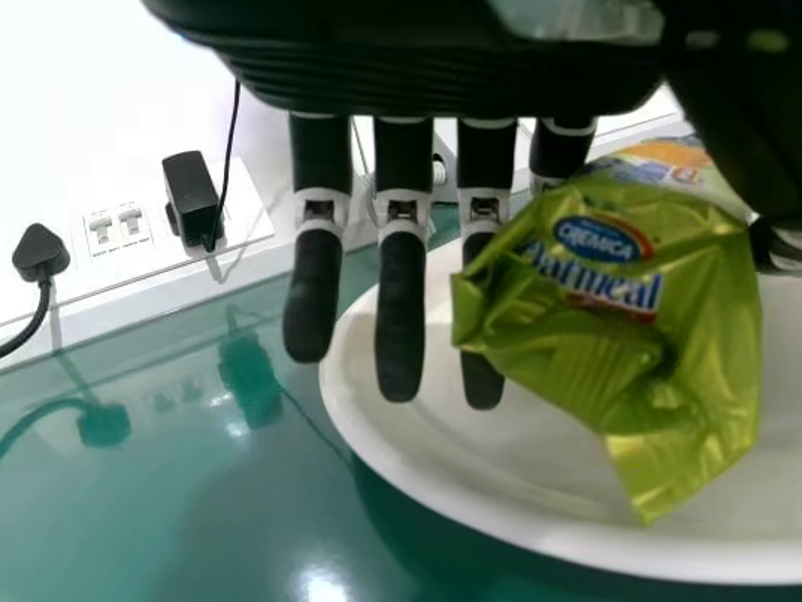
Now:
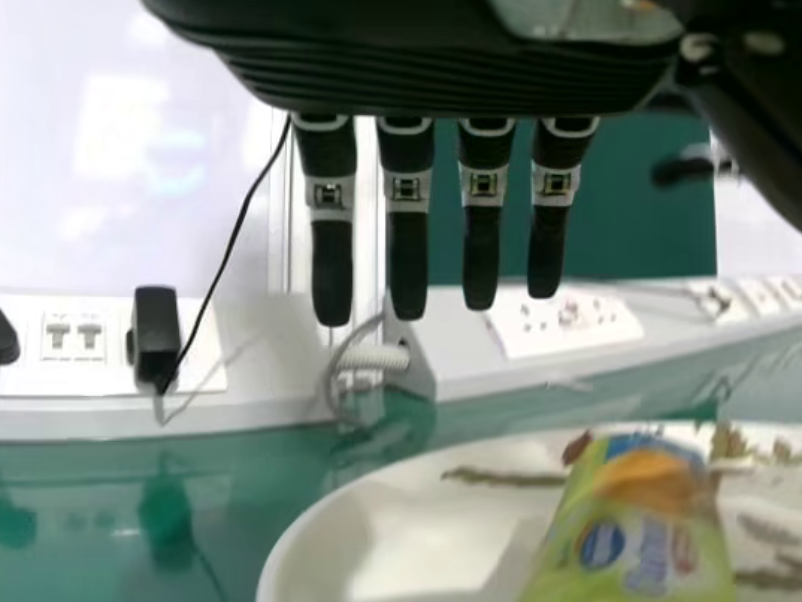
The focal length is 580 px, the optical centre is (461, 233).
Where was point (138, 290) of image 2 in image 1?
[164, 163]
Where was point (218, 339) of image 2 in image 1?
[255, 188]
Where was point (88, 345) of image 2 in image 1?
[133, 230]
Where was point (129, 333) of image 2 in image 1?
[167, 206]
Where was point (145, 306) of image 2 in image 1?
[175, 175]
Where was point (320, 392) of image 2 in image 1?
[365, 213]
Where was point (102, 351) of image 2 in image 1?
[147, 232]
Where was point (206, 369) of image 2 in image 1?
[250, 220]
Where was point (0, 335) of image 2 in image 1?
[47, 247]
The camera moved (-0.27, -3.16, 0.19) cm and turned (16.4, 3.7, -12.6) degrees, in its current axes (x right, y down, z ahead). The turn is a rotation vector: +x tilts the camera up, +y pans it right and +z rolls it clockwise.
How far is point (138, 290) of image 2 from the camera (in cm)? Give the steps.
Same point in image 1: (164, 163)
Lens distortion: too large to triangulate
Estimated depth ≈ 35.1 cm
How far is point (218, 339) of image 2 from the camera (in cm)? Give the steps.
Same point in image 1: (255, 188)
Lens distortion: too large to triangulate
Estimated depth ≈ 41.3 cm
